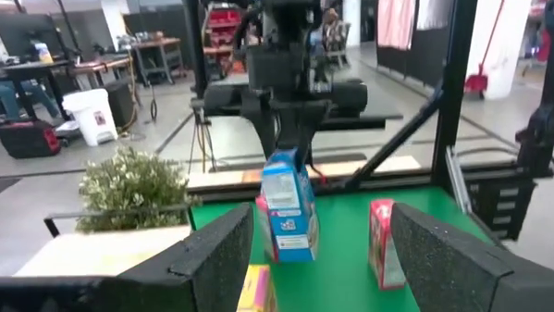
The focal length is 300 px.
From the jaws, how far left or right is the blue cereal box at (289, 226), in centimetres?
left: 1.8 cm

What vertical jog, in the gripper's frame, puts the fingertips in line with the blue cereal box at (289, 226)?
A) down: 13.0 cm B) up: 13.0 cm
A) down: 13.0 cm

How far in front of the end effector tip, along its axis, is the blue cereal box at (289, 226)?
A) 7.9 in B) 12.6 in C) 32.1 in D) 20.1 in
A) 7.9 in

